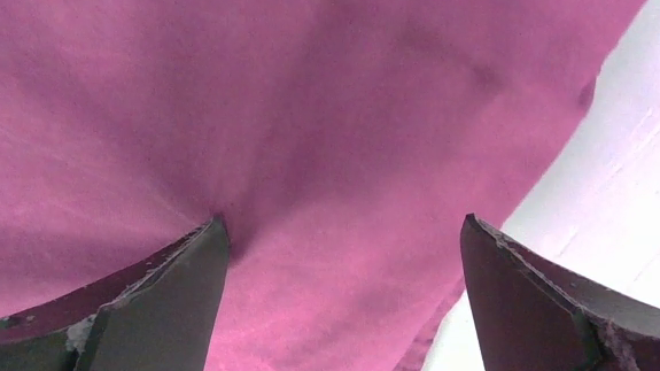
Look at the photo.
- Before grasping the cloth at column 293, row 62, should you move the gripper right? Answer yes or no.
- no
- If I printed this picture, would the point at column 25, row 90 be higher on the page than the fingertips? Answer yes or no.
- Yes.
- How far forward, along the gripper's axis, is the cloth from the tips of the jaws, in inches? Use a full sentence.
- Along the tool axis, the cloth sits beyond the tool tip by 1.0 inches.
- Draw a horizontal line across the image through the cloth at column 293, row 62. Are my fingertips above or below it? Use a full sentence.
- The fingertips appear below the cloth at column 293, row 62 in the image.
